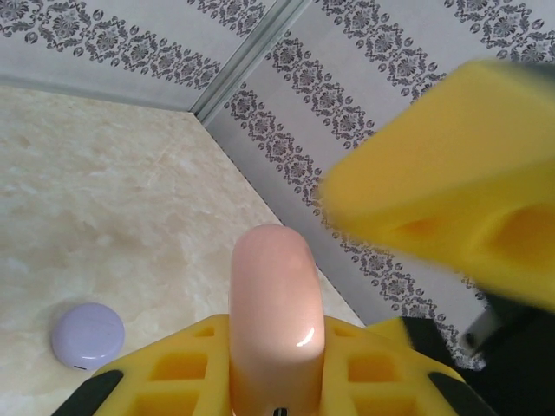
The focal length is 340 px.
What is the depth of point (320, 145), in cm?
66.5
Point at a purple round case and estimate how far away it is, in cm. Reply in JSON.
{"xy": [88, 333], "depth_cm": 24.5}
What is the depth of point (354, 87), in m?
0.62
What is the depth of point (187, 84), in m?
0.65
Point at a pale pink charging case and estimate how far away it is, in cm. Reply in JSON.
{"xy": [276, 295], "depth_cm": 6.7}
